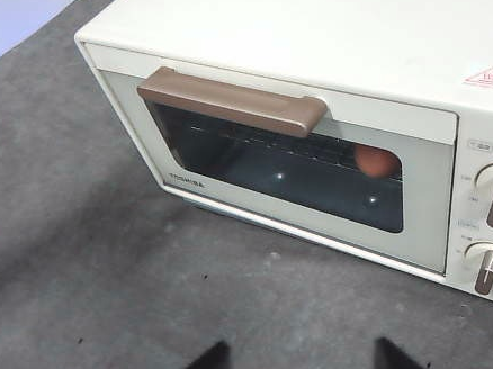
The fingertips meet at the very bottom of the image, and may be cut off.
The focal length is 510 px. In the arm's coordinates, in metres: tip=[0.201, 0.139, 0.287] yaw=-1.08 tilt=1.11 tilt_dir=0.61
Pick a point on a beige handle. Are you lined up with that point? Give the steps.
Beige handle: pixel (286, 115)
Going straight down, the gripper lands: below the picture
Gap right in the picture ≈ -0.025 m
Gap up in the picture ≈ 0.197 m
Picture right, in the arm's axes = (cos(yaw), sin(yaw)) = (cos(-1.08), sin(-1.08)) = (0.471, -0.882)
Picture up, in the arm's axes = (-sin(yaw), cos(yaw)) = (0.882, 0.471)
Move = gap right × picture right + gap up × picture up = -0.025 × (0.471, -0.882) + 0.197 × (0.882, 0.471) = (0.162, 0.115) m
Target = tip + move = (0.201, 0.139) + (0.162, 0.115) = (0.363, 0.254) m
Length of the move = √(0.162² + 0.115²) = 0.199 m
Lined up (within 0.02 m)? 0.199 ≥ 0.02, so no
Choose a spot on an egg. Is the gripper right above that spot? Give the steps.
Egg: pixel (376, 162)
Going straight down, the gripper lands: below the picture
Gap right in the picture ≈ 0.025 m
Gap up in the picture ≈ 0.218 m
Picture right, in the arm's axes = (cos(yaw), sin(yaw)) = (cos(-1.08), sin(-1.08)) = (0.471, -0.882)
Picture up, in the arm's axes = (-sin(yaw), cos(yaw)) = (0.882, 0.471)
Move = gap right × picture right + gap up × picture up = 0.025 × (0.471, -0.882) + 0.218 × (0.882, 0.471) = (0.204, 0.081) m
Target = tip + move = (0.201, 0.139) + (0.204, 0.081) = (0.405, 0.220) m
Length of the move = √(0.204² + 0.081²) = 0.219 m
Lined up (within 0.02 m)? 0.219 ≥ 0.02, so no
